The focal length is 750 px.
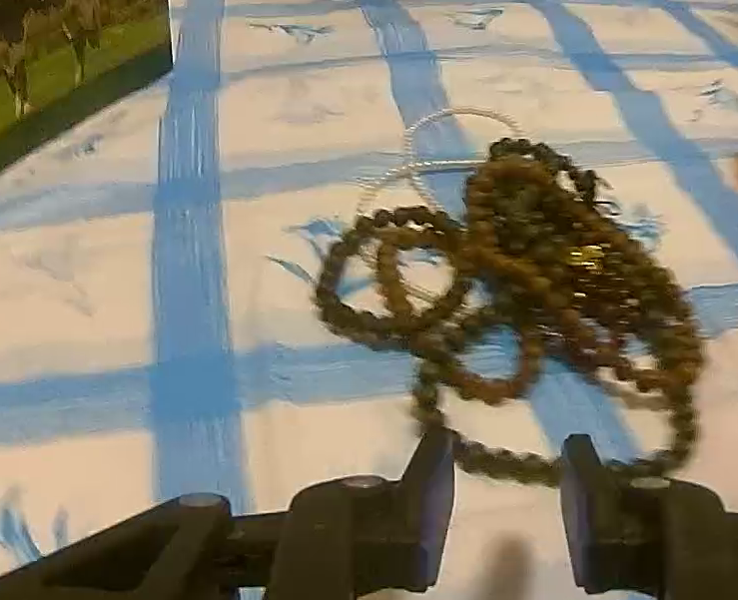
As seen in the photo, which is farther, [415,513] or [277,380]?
[277,380]

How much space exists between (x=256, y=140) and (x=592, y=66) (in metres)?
0.21

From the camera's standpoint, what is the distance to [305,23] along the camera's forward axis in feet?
1.45

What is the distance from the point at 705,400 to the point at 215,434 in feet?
0.51

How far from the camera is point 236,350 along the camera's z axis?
243 millimetres

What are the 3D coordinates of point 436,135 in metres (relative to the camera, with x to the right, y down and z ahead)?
(0.031, -0.077, 0.344)

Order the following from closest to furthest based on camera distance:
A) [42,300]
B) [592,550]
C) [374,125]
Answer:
[592,550] < [42,300] < [374,125]

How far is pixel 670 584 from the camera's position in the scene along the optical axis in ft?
0.23

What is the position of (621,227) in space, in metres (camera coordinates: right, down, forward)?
(0.104, -0.030, 0.295)

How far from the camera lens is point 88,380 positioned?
0.764 ft

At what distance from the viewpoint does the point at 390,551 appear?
3.62 inches

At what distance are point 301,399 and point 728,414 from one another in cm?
13.8

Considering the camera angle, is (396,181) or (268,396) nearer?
(268,396)

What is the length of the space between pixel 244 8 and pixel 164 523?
0.44 m

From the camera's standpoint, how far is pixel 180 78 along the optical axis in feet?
1.27

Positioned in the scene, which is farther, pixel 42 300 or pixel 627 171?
pixel 627 171

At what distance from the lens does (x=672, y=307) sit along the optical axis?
0.25 meters

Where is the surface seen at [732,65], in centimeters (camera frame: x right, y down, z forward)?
(23.4, -15.5, 42.9)

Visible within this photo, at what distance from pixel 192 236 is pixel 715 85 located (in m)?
0.32

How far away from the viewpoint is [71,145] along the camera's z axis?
33.9cm

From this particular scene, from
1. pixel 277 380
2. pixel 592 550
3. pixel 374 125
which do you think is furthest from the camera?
pixel 374 125

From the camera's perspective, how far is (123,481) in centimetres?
20.6

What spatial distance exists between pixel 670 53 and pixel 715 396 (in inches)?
11.65
